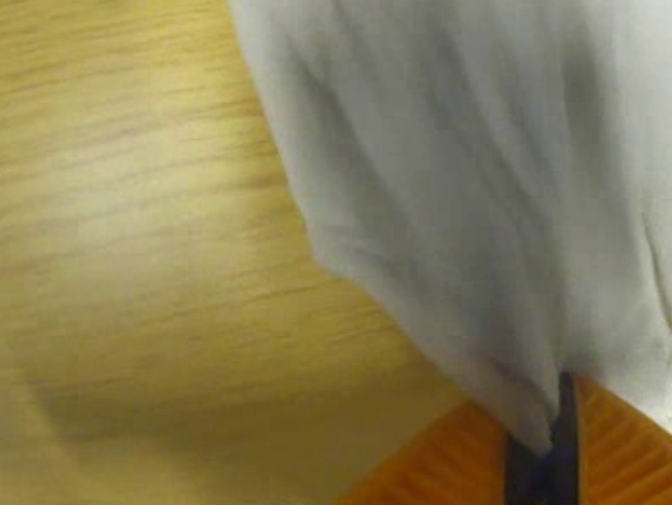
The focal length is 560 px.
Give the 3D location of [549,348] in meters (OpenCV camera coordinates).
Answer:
(0.052, 0.029, 0.129)

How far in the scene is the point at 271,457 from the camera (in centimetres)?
12.9

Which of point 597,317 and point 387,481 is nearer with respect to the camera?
point 387,481

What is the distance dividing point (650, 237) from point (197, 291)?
11.6 centimetres

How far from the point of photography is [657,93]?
0.121 metres

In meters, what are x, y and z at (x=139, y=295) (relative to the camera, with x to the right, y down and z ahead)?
(-0.044, 0.012, 0.117)

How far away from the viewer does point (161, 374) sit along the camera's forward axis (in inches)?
4.77

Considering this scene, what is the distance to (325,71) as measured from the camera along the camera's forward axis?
0.109 meters

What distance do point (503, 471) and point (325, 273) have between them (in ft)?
0.198

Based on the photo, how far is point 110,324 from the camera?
117mm

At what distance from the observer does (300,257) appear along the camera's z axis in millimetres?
120

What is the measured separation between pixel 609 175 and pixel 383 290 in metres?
0.066

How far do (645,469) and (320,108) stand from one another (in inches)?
4.19

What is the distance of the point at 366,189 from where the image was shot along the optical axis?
0.384ft

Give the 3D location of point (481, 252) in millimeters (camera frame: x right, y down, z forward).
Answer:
(33, 0, 122)

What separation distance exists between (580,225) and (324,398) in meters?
0.079

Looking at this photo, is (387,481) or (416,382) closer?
(387,481)

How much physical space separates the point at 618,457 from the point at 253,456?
83mm

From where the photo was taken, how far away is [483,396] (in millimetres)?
127

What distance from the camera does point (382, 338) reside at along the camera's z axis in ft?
0.420
